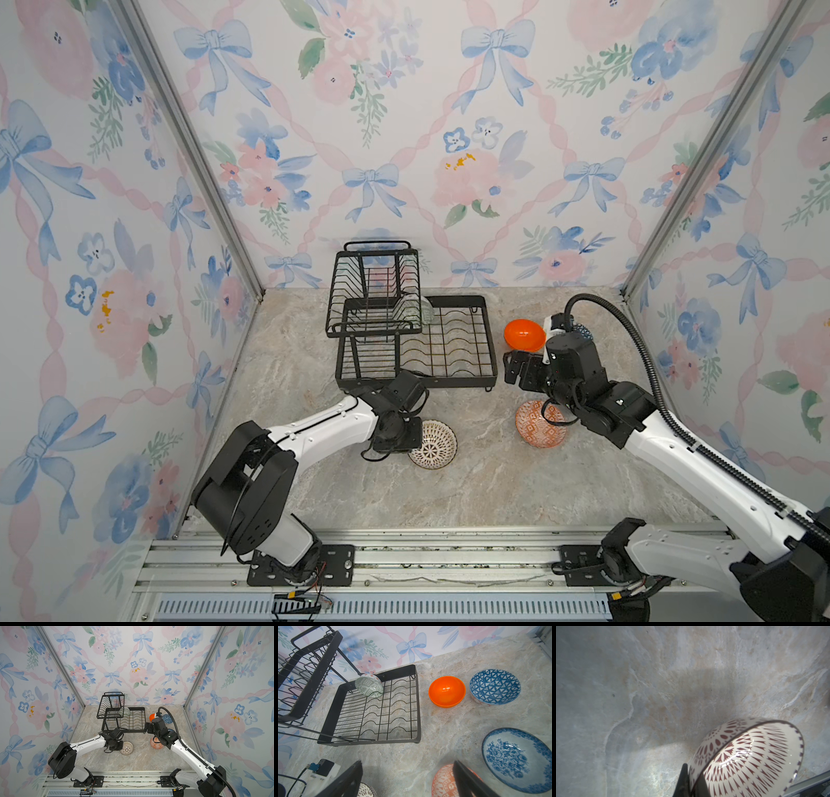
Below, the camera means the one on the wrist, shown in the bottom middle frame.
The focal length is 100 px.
Operator: Is it the case that the blue-and-white floral bowl @ (515, 759) is closer to the camera than the grey-green bowl @ (369, 686)?
Robot: Yes.
Operator: What's the range from the camera to the plain orange bowl @ (447, 691) in centimeters? A rough figure will do.
Robot: About 34 centimeters.
Operator: Nearer to camera: the blue geometric bowl @ (494, 686), or the orange-and-white bowl @ (442, 783)?
Robot: The orange-and-white bowl.
Operator: Compared with the spot at (369, 633), is the spot at (482, 674) closer to the camera?
Robot: Yes.
Operator: What's the length of the vector from the plain orange bowl @ (447, 691) to the spot at (487, 677) in centimeters? A rough figure will do.
Robot: About 13 centimeters.
